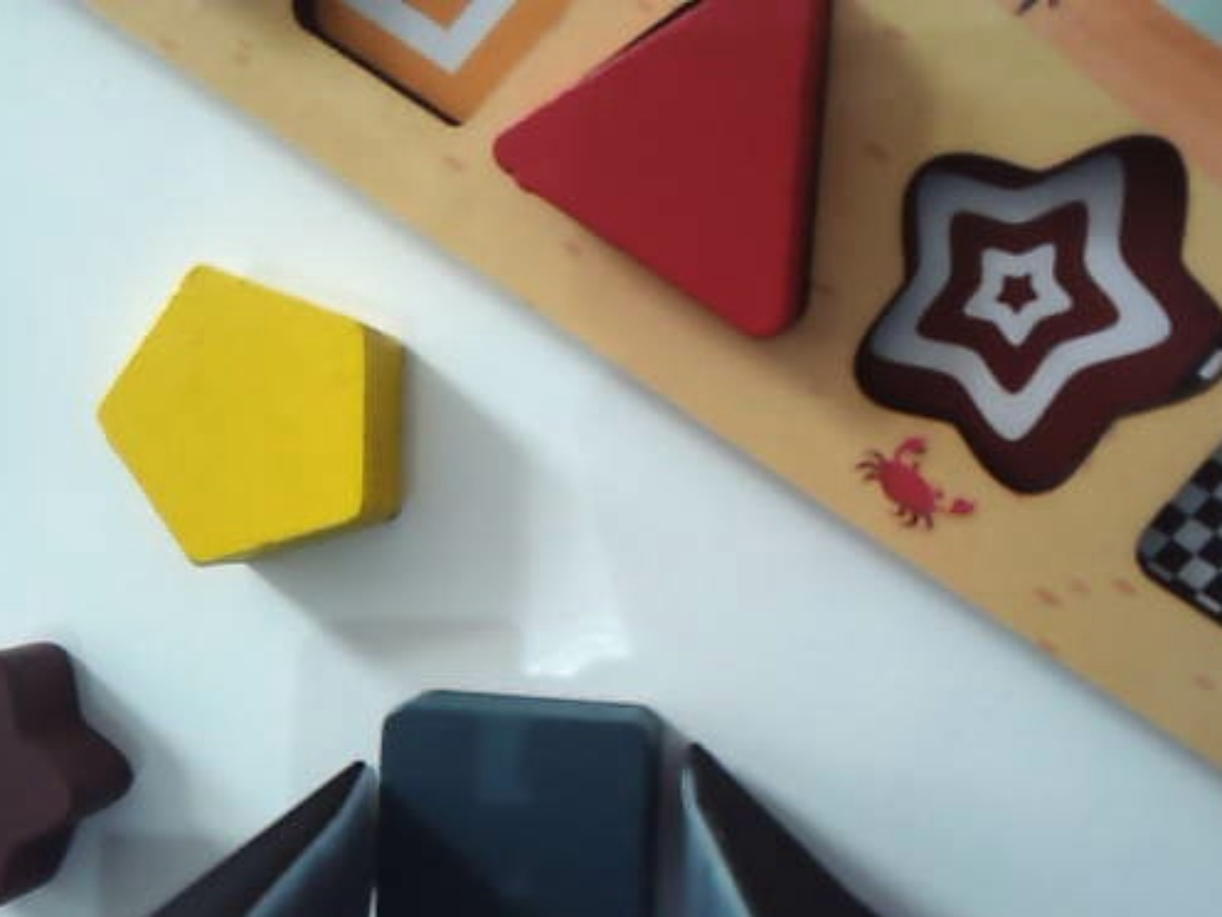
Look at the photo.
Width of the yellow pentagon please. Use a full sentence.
The width of the yellow pentagon is 1.4 inches.
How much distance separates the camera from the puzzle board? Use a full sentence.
Along the camera's viewing axis, the puzzle board is 4.7 inches out.
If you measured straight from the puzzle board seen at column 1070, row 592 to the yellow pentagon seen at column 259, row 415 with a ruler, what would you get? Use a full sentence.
A straight line from the puzzle board to the yellow pentagon would be 3.6 inches long.
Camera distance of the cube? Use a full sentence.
The distance between the lens and the cube is 4.5 inches.
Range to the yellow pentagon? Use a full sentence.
The estimated depth of the yellow pentagon from the camera is 5.1 inches.
